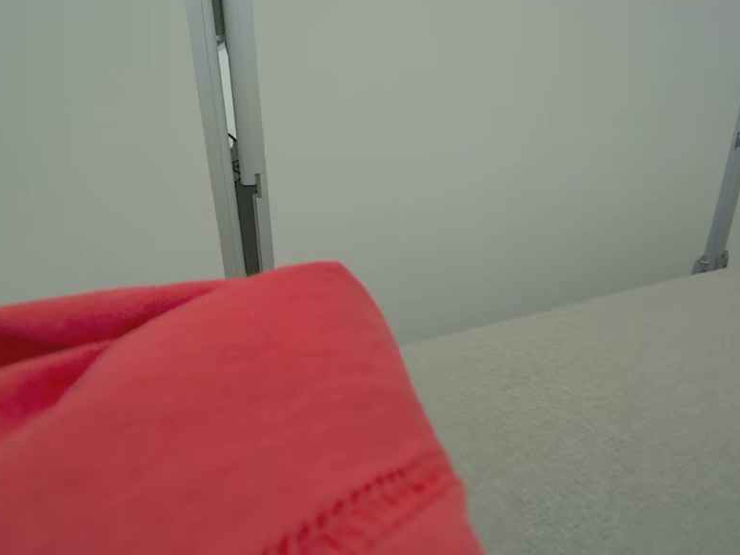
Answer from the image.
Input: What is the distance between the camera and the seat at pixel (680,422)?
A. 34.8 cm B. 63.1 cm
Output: A
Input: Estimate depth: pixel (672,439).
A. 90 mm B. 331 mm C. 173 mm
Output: B
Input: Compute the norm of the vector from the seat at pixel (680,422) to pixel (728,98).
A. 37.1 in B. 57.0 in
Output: A
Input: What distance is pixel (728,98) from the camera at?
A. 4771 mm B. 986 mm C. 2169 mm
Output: B
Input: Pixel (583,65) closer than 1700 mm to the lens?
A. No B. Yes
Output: B
